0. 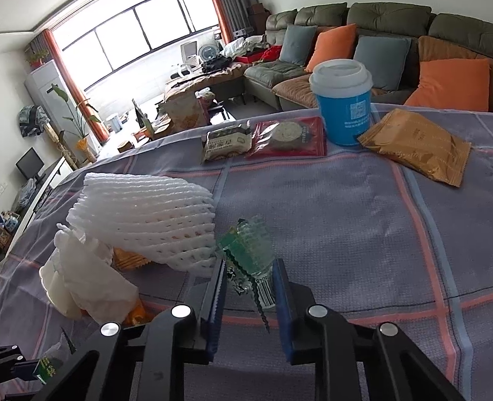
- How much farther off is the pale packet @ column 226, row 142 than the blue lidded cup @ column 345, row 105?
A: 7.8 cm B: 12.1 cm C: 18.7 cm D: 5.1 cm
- A
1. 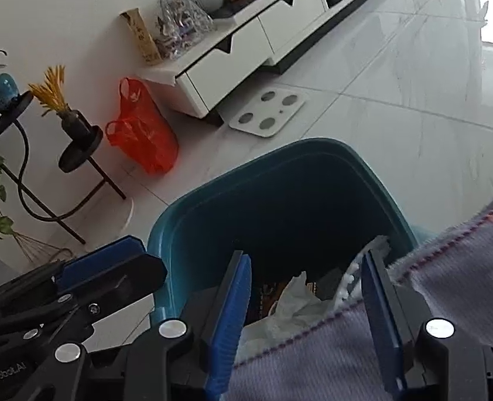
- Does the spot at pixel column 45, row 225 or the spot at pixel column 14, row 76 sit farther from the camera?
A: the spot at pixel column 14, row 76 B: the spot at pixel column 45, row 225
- B
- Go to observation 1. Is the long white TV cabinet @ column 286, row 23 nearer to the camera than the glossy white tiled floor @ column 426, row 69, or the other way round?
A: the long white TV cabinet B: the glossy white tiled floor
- B
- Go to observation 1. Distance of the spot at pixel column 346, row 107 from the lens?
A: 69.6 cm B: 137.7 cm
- B
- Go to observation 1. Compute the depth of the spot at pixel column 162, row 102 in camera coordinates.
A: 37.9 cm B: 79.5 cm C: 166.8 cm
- C
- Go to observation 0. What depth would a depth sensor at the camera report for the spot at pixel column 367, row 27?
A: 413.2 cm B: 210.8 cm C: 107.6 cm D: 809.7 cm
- C
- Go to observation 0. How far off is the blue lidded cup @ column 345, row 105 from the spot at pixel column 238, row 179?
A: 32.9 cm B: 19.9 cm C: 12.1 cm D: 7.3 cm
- C
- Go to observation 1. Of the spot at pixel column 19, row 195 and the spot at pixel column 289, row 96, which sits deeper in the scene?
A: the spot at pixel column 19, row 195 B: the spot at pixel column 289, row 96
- B
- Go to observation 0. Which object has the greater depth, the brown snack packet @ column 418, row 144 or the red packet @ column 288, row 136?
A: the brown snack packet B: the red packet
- B
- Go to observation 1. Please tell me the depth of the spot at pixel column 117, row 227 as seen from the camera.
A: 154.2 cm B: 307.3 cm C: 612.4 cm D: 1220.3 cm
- A
